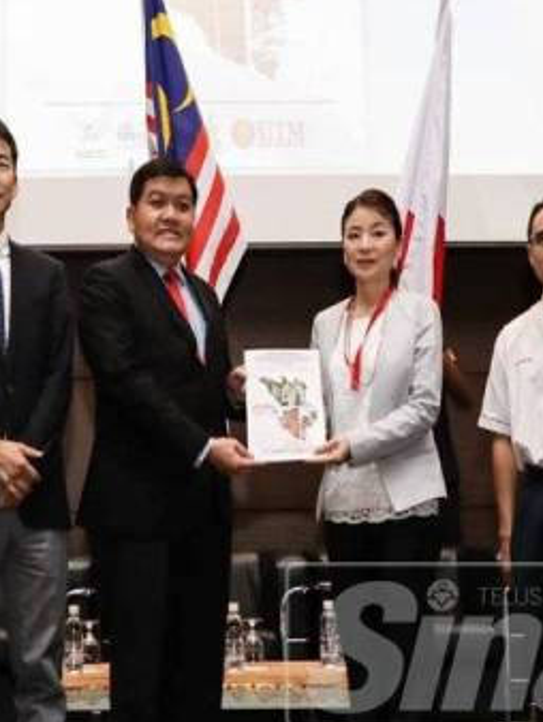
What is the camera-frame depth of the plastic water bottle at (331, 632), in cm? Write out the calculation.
Edge pixels: (324, 599), (332, 665)
Physical size across the view ≈ 21.6 cm
Apparent size = √((332 − 324)² + (665 − 599)²) = 66 px
Focal length ≈ 1120 px
Distance from the camera = focal length × physical size / apparent size = 1120 × 21.6 / 66 = 366.5 cm
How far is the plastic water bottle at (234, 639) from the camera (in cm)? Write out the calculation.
Edge pixels: (234, 601), (234, 666)
Physical size across the view ≈ 20.9 cm
Apparent size = 666 − 601 = 65 px
Distance from the camera = focal length × physical size / apparent size = 1120 × 20.9 / 65 = 360.1 cm
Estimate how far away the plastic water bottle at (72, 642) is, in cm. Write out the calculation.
Edge pixels: (75, 604), (72, 670)
Physical size across the view ≈ 21.0 cm
Apparent size = √((75 − 72)² + (670 − 604)²) = 66 px
Distance from the camera = focal length × physical size / apparent size = 1120 × 21.0 / 66 = 356.4 cm
